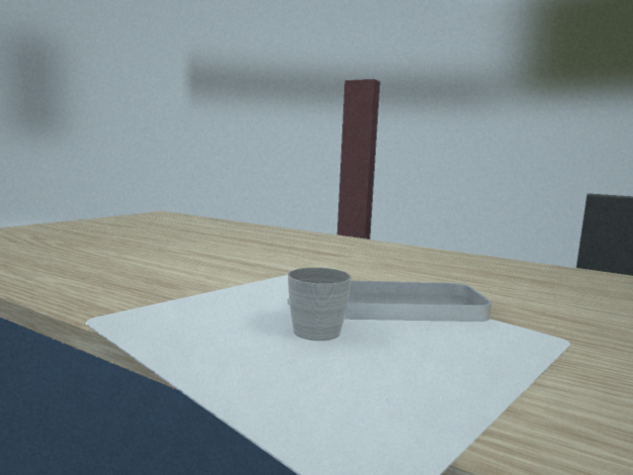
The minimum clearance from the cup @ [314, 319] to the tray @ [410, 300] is 2 cm.
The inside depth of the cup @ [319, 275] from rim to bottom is 6 cm.
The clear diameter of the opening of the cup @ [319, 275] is 6 cm.
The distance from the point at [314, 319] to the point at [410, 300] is 19 cm.
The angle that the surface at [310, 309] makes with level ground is 83°.
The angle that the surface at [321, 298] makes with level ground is 85°.
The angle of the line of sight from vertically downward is 80°.
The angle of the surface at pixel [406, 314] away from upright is 0°.
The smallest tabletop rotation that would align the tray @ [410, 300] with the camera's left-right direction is 3°.
